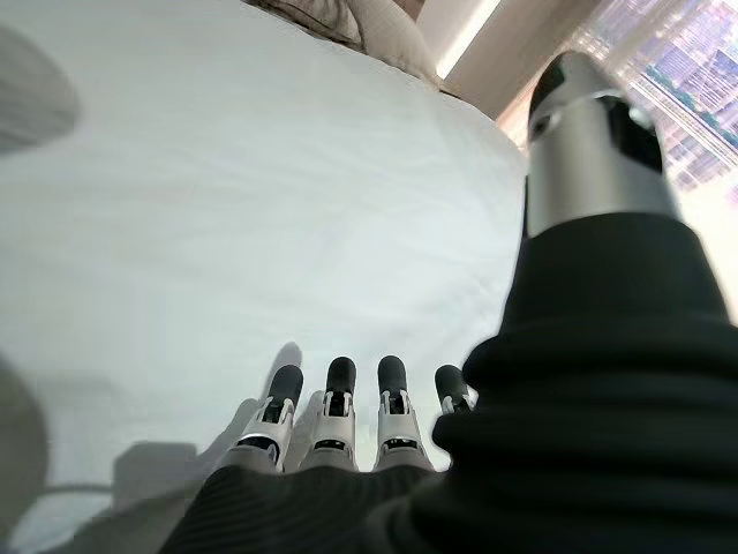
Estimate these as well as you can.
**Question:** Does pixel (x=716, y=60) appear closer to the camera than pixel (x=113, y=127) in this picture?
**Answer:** no

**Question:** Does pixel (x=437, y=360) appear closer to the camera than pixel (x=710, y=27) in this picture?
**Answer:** yes

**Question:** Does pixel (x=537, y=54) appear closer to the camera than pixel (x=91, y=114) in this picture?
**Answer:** no

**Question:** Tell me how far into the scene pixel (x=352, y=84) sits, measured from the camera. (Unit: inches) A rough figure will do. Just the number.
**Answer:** 25

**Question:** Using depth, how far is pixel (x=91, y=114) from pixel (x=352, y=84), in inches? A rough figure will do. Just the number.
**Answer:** 18

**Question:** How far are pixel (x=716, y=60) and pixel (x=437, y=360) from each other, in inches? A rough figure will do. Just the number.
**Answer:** 113

